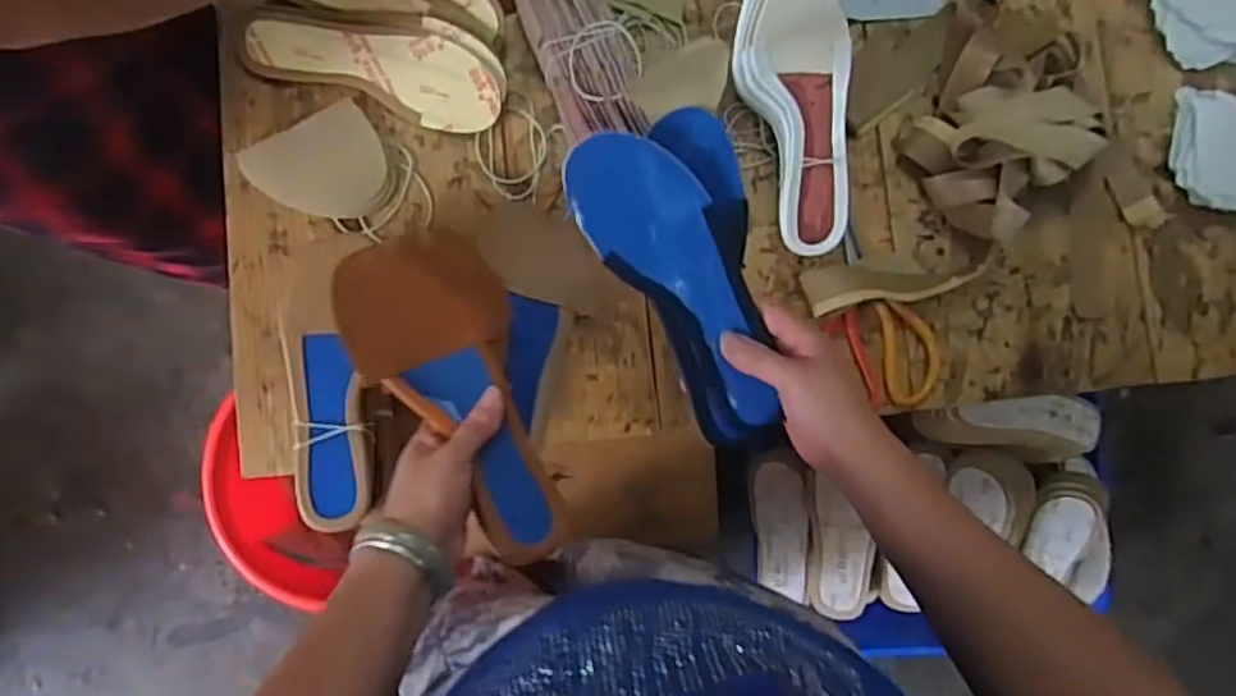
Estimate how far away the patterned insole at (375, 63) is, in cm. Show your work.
Endpoints: (244, 17), (504, 98)
Physical size ≈ 24.0 cm
Size in pixels = √((504 − 244)² + (98 − 17)²) = 272 px
Focal length ≈ 780 px
Depth = focal length × physical size / size in pixels = 780 × 24.0 / 272 = 68.8 cm
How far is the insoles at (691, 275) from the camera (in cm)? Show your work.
Endpoints: (652, 126), (747, 444)
Physical size ≈ 22.1 cm
Size in pixels = √((747 − 652)² + (444 − 126)²) = 332 px
Depth = focal length × physical size / size in pixels = 780 × 22.1 / 332 = 51.9 cm
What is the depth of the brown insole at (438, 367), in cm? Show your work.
Endpoints: (385, 240), (546, 556)
Physical size ≈ 25.2 cm
Size in pixels = √((546 − 385)² + (556 − 240)²) = 355 px
Depth = focal length × physical size / size in pixels = 780 × 25.2 / 355 = 55.4 cm
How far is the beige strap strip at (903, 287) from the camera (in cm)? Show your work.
Endpoints: (803, 293), (985, 264)
Physical size ≈ 17.0 cm
Size in pixels = √((985 − 803)² + (293 − 264)²) = 184 px
Depth = focal length × physical size / size in pixels = 780 × 17.0 / 184 = 72.1 cm
